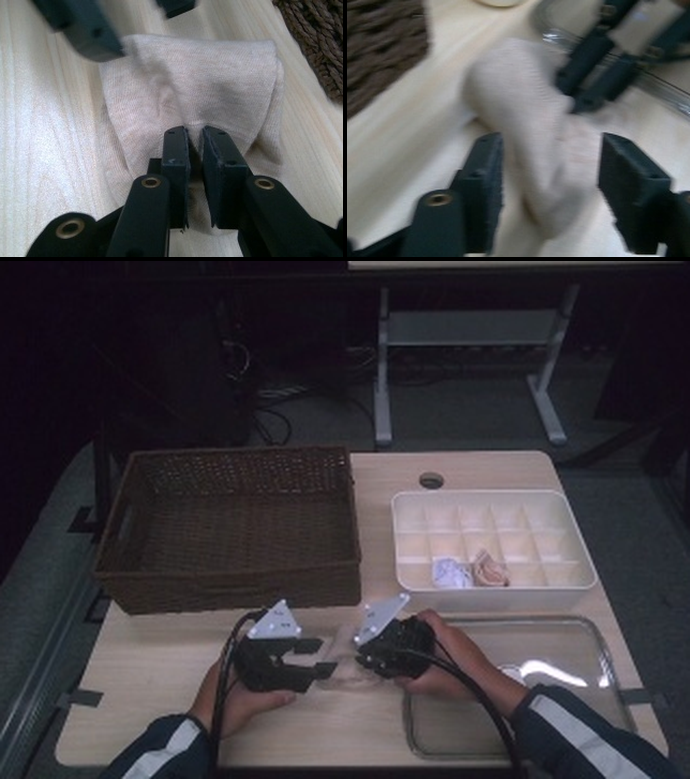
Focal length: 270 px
What's the camera depth reading for the sock at (538, 123)?
13.1 centimetres
How far is point (559, 244) away from the sock at (538, 123)?
5.8 centimetres
What's the depth of point (559, 244) in this frame?
12.6 centimetres
Estimate the camera's range to point (674, 165).
15.7 centimetres
